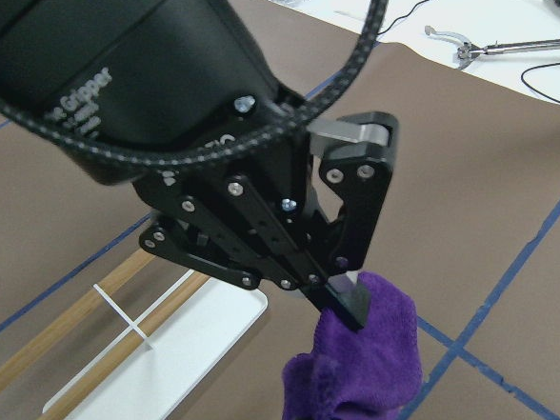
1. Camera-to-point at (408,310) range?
0.212 meters.
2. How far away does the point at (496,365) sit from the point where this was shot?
0.429 meters.
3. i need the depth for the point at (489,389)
0.417 meters.
